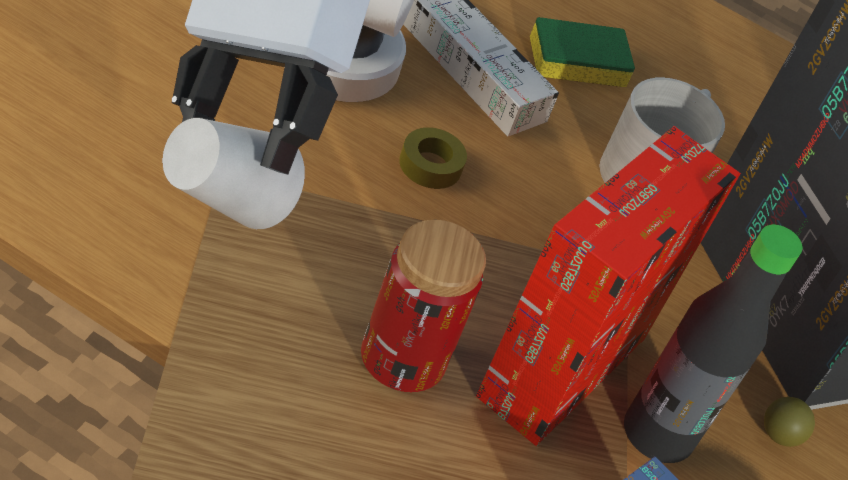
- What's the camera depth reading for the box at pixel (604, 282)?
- Approx. 95.2 cm
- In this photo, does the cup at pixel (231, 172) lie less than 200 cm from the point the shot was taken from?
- Yes
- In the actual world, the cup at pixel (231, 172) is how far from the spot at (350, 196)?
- Approx. 25.2 cm
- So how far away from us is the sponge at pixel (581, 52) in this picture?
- Approx. 137.9 cm
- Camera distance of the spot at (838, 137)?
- Approx. 109.3 cm
